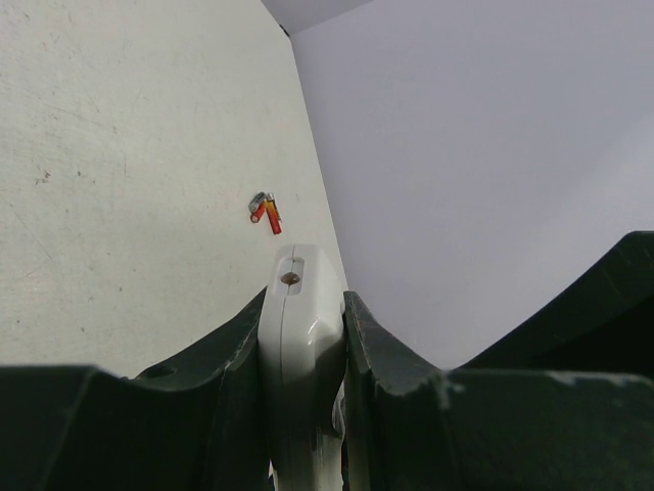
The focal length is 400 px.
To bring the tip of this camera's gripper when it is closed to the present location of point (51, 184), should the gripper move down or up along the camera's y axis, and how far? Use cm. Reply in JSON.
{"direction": "up", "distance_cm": 5.6}

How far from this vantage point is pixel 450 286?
78.5cm

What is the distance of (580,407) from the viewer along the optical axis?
0.031 metres

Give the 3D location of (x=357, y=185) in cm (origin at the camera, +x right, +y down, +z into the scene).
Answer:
(6.8, -13.6, 84.8)

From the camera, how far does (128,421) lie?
42 mm

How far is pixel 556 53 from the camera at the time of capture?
2.404 ft

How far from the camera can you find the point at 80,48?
0.928 ft

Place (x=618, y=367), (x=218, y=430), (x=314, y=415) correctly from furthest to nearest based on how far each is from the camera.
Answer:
(x=618, y=367), (x=314, y=415), (x=218, y=430)

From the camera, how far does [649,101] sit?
0.687 metres

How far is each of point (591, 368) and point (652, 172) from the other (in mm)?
731

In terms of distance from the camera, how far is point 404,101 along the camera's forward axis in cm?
82.2

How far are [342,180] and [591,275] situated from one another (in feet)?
2.415

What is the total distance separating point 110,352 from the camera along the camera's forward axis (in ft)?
0.813

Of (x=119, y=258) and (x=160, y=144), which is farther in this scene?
(x=160, y=144)

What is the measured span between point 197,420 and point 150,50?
1.302 feet

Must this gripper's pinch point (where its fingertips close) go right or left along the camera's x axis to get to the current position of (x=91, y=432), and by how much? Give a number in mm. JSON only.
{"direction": "left", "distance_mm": 16}

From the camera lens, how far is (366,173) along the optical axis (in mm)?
843

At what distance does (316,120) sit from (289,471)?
2.778ft

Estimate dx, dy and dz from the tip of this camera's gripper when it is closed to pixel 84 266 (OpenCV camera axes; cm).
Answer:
(-14.3, -0.7, 9.5)

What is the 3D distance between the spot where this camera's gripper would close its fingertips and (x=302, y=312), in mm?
51

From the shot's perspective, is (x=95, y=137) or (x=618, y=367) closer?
(x=618, y=367)

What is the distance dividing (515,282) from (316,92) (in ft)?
1.871

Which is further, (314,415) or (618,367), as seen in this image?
(618,367)

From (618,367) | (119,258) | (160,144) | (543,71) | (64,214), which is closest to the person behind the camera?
(618,367)

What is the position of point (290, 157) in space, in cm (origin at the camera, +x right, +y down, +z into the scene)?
(-5.7, -15.6, 67.5)

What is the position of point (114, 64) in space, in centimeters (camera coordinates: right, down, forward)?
(-16.6, -14.6, 31.4)

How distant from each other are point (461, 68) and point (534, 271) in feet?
1.374
